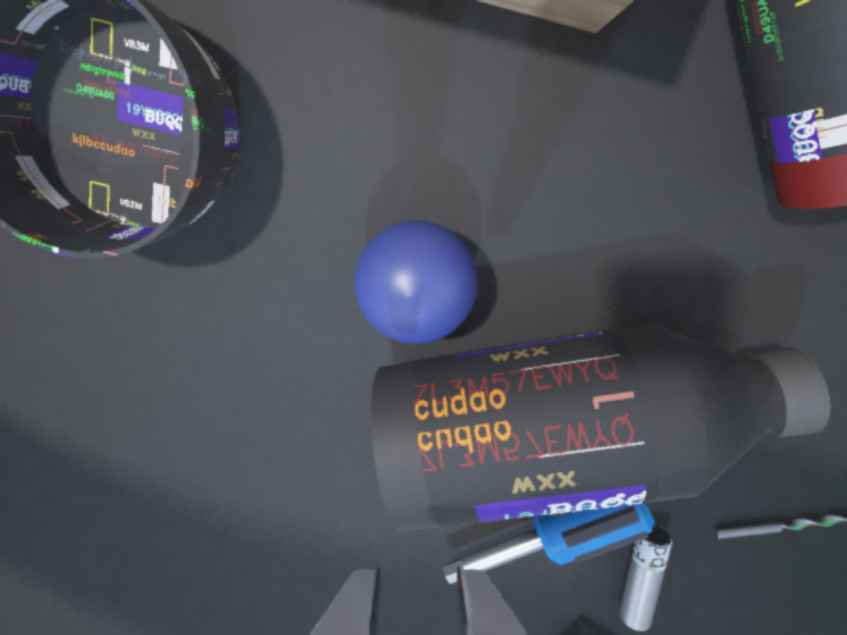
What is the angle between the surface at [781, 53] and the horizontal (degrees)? around 73°
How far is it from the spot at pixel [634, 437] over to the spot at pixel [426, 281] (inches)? around 3.1 inches
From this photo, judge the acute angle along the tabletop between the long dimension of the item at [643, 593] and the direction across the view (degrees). around 87°
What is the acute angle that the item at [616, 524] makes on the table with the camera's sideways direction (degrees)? around 29°
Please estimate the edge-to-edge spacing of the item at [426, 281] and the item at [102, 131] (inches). around 2.2 inches
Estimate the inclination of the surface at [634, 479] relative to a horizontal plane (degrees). around 10°
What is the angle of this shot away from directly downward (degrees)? around 19°
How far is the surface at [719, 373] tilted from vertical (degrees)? around 32°
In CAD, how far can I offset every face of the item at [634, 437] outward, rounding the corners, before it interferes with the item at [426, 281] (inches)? around 0.3 inches
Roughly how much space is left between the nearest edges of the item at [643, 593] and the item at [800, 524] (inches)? around 0.9 inches
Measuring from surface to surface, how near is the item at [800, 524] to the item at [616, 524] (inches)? around 1.5 inches
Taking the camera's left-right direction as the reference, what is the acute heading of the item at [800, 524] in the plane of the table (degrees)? around 12°
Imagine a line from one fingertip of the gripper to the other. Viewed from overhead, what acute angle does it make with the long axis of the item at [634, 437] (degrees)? around 11°
